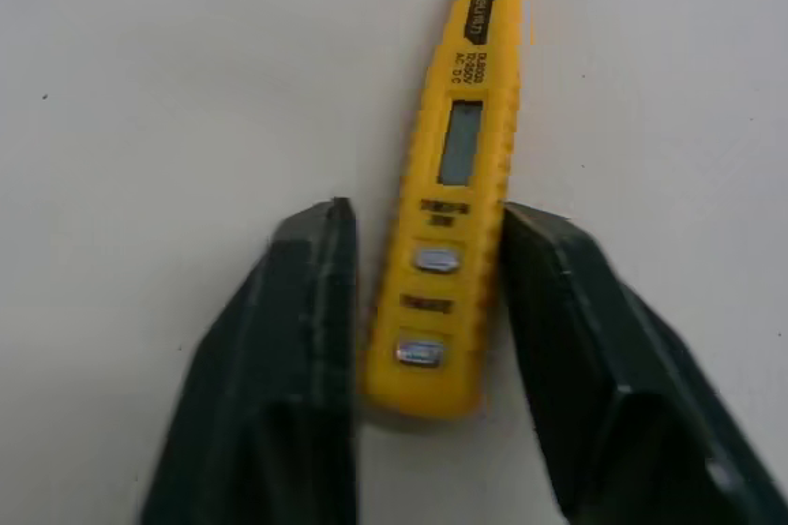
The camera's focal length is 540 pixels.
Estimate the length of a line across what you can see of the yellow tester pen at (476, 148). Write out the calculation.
Physical size ~ 1.8 cm
Edge pixels: (412, 139), (511, 154)
Size in pixels = sqrt((511 - 412)**2 + (154 - 139)**2) = 100 px
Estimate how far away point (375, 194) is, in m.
0.10
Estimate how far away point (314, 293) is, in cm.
6.6
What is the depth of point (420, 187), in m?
0.09
